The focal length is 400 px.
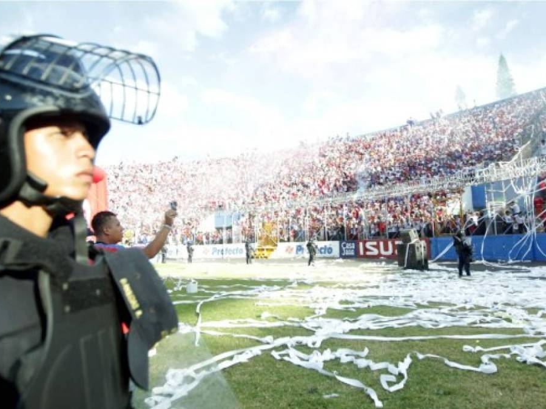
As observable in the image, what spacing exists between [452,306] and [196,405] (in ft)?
21.5

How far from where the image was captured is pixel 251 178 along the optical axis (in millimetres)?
41919

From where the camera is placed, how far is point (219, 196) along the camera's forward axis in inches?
1692

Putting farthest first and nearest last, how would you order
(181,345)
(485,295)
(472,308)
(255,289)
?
(255,289) > (485,295) > (472,308) > (181,345)

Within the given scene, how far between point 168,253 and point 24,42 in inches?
1464

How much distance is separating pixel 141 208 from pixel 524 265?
4094cm

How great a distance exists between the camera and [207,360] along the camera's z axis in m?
2.70

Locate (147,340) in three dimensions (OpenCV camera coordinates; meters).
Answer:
(-0.46, 0.50, 1.49)

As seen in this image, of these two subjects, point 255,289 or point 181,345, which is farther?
point 255,289

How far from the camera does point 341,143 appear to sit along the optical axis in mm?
39797

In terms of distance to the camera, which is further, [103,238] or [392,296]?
[392,296]

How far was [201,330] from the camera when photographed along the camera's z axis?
634 cm

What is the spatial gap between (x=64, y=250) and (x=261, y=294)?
943 centimetres

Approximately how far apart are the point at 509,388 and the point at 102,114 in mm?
4248

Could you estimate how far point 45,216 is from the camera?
1.46 m

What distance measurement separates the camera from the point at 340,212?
27.8 meters

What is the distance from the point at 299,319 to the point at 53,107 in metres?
6.31

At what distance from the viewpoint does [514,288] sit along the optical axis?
1019 centimetres

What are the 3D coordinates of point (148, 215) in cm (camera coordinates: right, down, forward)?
(-1432, 126, 4634)

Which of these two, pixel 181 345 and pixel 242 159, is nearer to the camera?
pixel 181 345

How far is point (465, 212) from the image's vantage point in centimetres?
2158

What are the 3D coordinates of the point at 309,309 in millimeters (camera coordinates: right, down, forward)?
(724, 2113, 8012)

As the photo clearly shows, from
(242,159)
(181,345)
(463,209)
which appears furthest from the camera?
(242,159)
